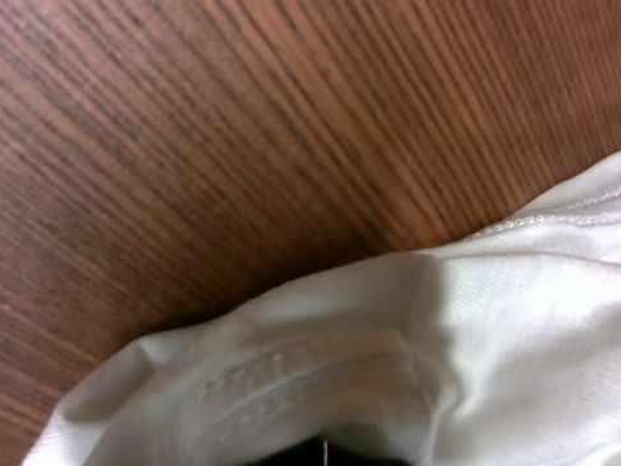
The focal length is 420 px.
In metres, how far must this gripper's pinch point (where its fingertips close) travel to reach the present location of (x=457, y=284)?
0.040

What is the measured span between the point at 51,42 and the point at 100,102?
0.036 feet

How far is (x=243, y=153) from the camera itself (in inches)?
3.24

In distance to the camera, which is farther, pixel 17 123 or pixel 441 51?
pixel 441 51

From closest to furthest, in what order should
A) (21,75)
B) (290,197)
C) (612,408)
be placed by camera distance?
(21,75) → (290,197) → (612,408)

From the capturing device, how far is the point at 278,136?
0.084 metres

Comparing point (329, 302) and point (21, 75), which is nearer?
point (21, 75)

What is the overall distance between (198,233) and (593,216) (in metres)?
0.105

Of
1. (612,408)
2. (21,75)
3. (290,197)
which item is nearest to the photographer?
(21,75)

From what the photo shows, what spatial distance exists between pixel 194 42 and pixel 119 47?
0.48 inches

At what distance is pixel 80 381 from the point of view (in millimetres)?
84

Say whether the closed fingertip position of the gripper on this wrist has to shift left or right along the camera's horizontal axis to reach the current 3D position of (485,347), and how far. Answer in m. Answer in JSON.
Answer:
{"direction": "right", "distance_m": 0.044}

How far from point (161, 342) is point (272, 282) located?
2.5 centimetres

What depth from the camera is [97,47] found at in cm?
7.0

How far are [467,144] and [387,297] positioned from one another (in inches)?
1.62

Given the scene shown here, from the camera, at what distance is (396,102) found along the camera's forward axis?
9.0 cm

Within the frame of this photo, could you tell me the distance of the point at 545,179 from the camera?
110 millimetres

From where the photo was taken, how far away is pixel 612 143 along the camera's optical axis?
115mm

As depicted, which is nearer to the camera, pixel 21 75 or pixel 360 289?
pixel 21 75

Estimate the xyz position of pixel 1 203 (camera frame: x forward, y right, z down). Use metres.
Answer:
(0.072, -0.051, -0.005)

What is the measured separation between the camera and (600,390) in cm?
11.7

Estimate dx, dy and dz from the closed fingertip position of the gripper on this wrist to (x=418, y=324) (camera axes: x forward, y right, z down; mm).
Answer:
(8, 24, -11)

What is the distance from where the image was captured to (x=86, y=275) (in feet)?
0.259

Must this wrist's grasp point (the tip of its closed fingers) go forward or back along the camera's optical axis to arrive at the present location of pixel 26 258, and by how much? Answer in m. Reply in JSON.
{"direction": "back", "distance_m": 0.020}

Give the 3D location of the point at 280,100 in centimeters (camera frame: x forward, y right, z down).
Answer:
(8.2, -0.6, -2.6)

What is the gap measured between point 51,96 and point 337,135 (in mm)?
51

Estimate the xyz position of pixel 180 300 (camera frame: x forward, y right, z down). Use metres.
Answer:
(0.086, -0.026, 0.014)
